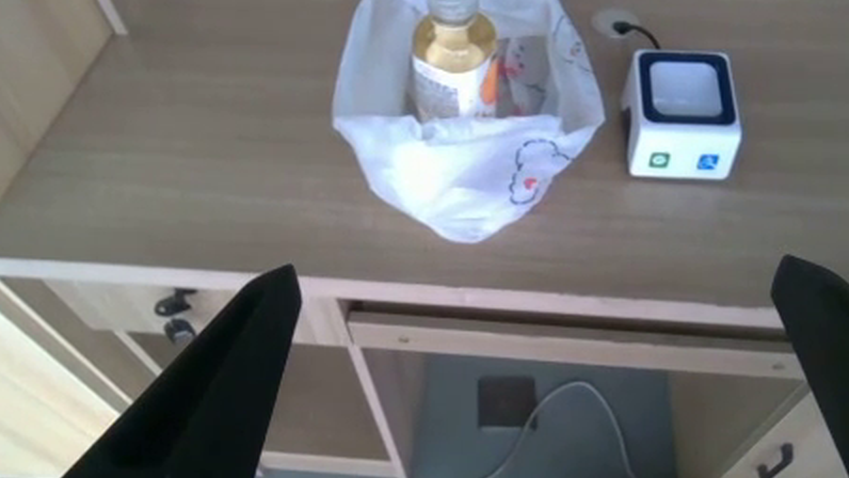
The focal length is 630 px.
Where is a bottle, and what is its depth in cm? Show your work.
Position in the image: (452, 34)
Edges: (413, 46), (496, 46)
Size in pixels = 496 - 413 = 83 px
Actual size ≈ 6.6 cm
Depth = focal length * actual size / size in pixels = 630 * 6.6 / 83 = 50.1 cm
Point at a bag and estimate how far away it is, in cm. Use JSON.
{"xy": [462, 172], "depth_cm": 50.3}
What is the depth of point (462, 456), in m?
1.19
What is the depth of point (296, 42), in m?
0.73
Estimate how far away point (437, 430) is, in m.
1.22
